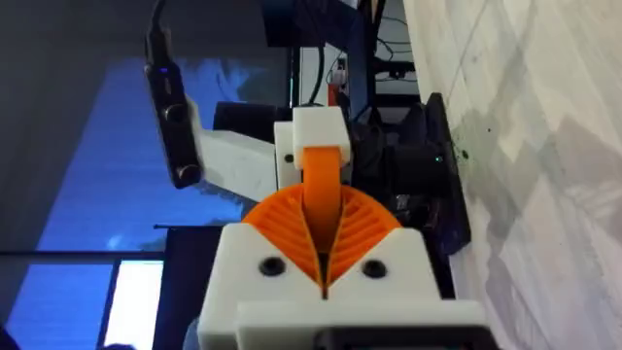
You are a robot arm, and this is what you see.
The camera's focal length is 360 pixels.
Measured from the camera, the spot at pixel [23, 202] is 265.9 cm away.
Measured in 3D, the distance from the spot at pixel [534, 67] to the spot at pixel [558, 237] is 13.0 cm.
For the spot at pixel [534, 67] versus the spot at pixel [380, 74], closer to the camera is the spot at pixel [534, 67].
